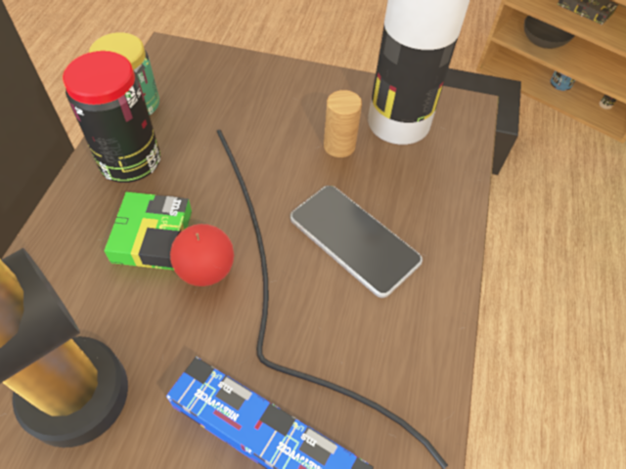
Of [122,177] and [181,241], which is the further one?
[122,177]

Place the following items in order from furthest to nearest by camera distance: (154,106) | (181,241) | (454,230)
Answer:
1. (154,106)
2. (454,230)
3. (181,241)

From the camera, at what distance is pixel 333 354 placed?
569 mm

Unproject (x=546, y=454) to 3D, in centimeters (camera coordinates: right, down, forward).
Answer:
(60.9, 57.7, 142.4)

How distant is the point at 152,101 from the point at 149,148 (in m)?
0.110

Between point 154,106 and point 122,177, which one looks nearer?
point 122,177

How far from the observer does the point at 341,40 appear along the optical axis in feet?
7.668

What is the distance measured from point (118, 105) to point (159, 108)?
185 mm

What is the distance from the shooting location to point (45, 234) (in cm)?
63.7

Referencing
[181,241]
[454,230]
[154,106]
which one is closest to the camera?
[181,241]

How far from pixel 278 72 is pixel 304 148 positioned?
0.157 metres

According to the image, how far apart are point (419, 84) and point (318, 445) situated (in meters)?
0.426

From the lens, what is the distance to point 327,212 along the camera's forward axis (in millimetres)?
661

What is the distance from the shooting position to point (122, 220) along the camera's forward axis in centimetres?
61.8

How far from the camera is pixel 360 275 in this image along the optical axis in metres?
0.614

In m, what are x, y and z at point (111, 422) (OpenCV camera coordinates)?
(-0.194, 0.182, 0.512)

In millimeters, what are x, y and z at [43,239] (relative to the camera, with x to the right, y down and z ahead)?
(-323, 6, 632)

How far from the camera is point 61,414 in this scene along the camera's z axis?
485 millimetres

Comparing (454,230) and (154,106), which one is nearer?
(454,230)

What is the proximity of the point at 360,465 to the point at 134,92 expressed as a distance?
0.450 meters

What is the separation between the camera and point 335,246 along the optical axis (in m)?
0.634

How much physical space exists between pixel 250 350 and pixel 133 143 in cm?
28.1

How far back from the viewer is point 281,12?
2.435 m
